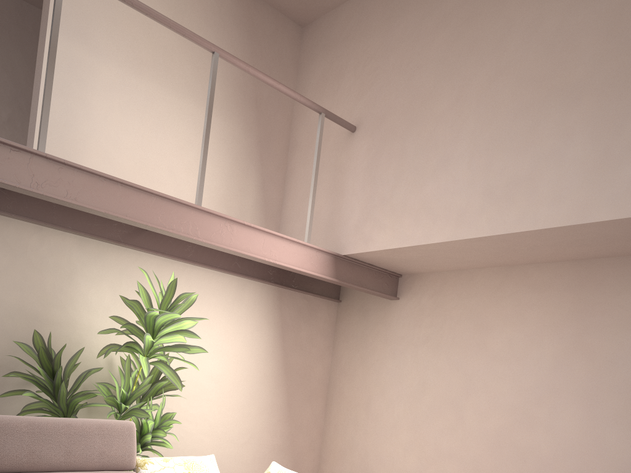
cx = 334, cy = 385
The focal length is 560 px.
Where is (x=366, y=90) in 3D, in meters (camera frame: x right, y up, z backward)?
(0.24, 2.18, -4.12)

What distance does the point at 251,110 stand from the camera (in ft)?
14.7

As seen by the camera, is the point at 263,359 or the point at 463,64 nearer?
the point at 463,64

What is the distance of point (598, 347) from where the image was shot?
3424 mm

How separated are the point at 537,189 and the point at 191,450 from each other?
2.94m

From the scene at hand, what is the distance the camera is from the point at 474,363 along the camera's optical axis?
4052 millimetres

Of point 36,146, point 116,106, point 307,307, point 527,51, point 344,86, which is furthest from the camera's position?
point 307,307

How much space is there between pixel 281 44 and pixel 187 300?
263 centimetres

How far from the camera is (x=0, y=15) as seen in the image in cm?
472

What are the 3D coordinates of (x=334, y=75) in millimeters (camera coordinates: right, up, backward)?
(4, 2442, -4394)

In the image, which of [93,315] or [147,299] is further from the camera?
[93,315]

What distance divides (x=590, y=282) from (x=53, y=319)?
11.1 ft

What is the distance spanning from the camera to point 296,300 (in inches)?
190

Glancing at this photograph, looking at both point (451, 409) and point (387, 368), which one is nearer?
point (451, 409)

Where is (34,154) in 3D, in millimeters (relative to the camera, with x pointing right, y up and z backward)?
(-1465, 1130, -2726)

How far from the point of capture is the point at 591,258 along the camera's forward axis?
348 centimetres

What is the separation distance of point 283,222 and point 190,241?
152 cm

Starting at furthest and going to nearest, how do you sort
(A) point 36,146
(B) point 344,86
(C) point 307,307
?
(C) point 307,307 > (B) point 344,86 > (A) point 36,146

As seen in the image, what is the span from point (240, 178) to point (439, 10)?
183cm

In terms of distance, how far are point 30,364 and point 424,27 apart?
10.9 ft

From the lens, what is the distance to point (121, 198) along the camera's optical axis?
303 cm

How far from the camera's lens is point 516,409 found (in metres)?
3.78

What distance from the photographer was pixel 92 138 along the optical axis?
3671 mm
